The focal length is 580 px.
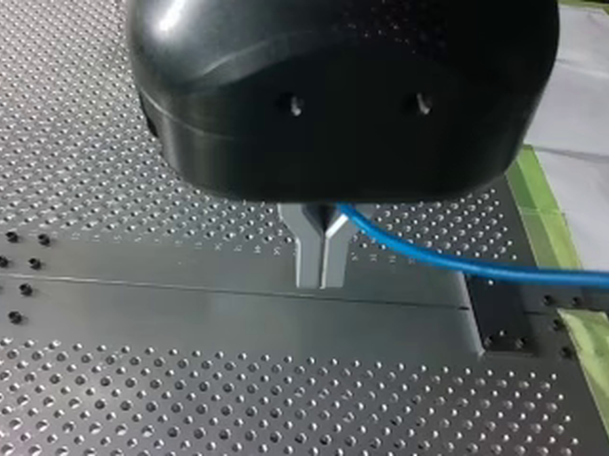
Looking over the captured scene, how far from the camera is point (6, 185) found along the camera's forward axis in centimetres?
59.4

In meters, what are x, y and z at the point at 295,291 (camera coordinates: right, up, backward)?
(-0.008, -0.061, -0.552)

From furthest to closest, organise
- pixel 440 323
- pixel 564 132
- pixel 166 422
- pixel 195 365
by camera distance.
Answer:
pixel 564 132 > pixel 440 323 > pixel 195 365 > pixel 166 422

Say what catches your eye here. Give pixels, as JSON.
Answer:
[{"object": "cable", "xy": [535, 278]}]

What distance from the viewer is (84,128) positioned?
67.1cm

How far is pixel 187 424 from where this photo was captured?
0.45 metres

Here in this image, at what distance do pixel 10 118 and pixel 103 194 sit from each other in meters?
0.17

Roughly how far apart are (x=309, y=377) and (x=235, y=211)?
205 millimetres

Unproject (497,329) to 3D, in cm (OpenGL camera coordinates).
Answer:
(18.1, -9.6, -55.0)

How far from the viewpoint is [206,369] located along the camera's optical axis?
1.592 feet

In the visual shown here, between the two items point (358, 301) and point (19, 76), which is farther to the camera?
point (19, 76)

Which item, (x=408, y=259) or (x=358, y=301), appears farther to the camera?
(x=408, y=259)

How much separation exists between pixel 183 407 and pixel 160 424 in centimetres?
2.2

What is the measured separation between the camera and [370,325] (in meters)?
0.54

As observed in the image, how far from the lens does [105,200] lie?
59.9 centimetres

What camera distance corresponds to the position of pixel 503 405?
50.1cm

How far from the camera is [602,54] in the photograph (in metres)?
1.00

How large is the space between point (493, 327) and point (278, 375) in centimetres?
21.2
